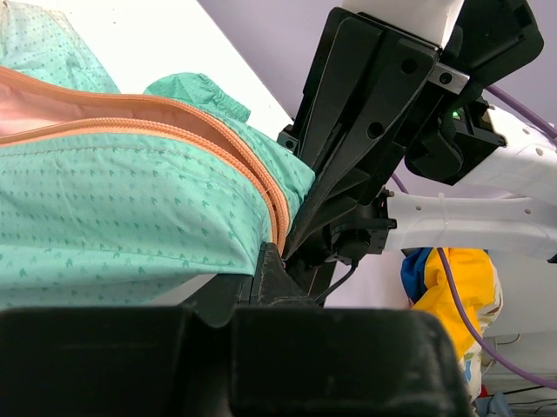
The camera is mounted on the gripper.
> What's the distance from my viewpoint to pixel (399, 98)?
Approx. 16.2 centimetres.
> Measure pixel (399, 98) to pixel (473, 21), straight line.
Approx. 8.4 centimetres.
> Between pixel (103, 144) and pixel (458, 223), what's closest to the camera?
Pixel (103, 144).
